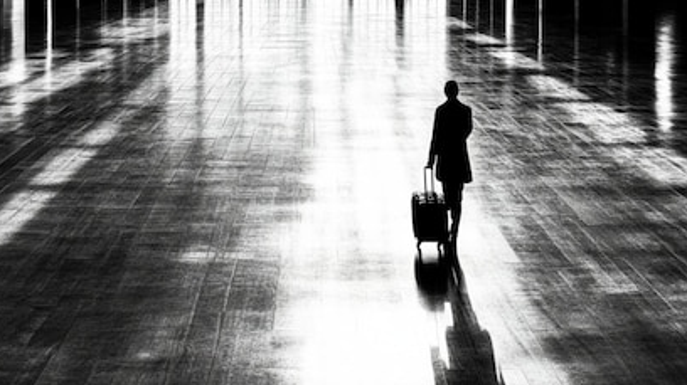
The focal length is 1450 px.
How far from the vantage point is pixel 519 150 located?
21.2 metres

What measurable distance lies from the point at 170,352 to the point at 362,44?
31.6m

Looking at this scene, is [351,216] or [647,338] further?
[351,216]

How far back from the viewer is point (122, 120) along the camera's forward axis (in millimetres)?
24624

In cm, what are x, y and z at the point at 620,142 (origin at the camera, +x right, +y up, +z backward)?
(414, 75, -2188)

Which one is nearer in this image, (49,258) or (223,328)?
(223,328)

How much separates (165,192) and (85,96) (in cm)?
1101

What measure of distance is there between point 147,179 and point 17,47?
22.1 metres

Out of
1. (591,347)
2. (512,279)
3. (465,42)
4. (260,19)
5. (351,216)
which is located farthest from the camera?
(260,19)

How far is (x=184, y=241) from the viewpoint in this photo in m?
14.8

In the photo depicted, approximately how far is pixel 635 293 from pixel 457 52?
26.5 meters

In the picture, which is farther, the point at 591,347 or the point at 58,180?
the point at 58,180

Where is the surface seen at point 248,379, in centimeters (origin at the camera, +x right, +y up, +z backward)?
(-66, -131, -1011)

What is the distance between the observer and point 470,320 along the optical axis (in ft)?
38.7

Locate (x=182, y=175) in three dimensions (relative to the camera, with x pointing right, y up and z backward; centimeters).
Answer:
(-209, 22, -1880)

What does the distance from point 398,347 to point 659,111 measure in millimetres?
15444

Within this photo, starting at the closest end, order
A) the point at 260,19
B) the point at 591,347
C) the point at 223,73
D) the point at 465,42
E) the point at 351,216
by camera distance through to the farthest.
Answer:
the point at 591,347, the point at 351,216, the point at 223,73, the point at 465,42, the point at 260,19

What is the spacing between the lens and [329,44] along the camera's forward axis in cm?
4202

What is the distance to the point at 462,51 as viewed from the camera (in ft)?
129

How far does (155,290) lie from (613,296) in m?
3.99

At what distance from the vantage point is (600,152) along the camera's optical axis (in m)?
20.9

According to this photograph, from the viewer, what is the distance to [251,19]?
5487 cm

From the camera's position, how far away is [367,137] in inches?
888
